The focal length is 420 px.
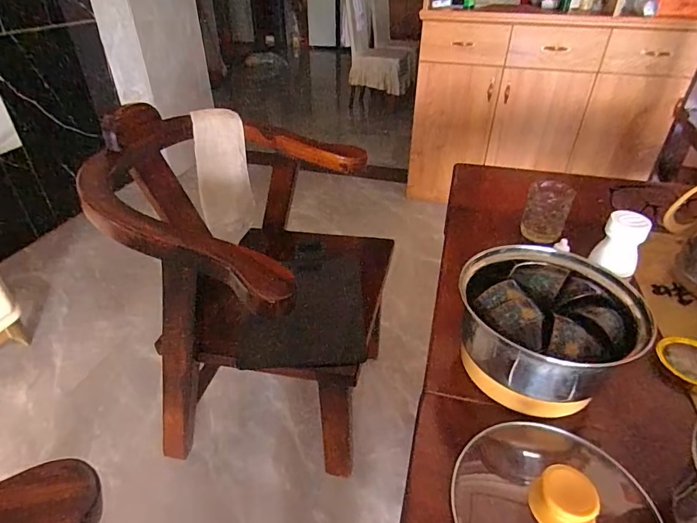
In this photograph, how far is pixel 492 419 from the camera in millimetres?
384

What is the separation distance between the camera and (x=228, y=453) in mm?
1089

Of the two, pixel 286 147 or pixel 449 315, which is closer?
pixel 449 315

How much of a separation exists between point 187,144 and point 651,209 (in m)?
0.94

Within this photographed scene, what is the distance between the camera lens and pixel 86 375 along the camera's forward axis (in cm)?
126.7

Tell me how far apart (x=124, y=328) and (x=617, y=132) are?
220.2 centimetres

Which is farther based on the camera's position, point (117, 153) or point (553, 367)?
point (117, 153)

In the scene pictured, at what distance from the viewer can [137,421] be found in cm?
114.8

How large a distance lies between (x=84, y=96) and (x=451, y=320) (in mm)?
1993

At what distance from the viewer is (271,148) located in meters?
1.05

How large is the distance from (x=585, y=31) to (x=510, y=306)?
6.329ft

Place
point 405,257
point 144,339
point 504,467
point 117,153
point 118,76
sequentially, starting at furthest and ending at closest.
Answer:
point 118,76, point 405,257, point 144,339, point 117,153, point 504,467

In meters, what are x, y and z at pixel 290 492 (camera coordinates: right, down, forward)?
(-0.141, 0.558, 1.015)

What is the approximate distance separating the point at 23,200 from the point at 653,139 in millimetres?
2723

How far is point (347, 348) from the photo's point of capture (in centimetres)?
82.4

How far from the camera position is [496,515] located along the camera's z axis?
369 mm

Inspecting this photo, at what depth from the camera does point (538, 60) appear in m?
1.87

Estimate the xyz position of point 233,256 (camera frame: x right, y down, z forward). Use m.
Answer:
(-0.180, -0.008, 0.663)

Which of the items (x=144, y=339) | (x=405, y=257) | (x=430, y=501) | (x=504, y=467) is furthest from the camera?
(x=405, y=257)

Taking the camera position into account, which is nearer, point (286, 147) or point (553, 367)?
point (553, 367)

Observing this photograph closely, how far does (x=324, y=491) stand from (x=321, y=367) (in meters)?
0.42

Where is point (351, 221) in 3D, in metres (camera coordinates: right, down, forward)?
(0.014, -0.197, 2.073)

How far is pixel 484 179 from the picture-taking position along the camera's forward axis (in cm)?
90.0
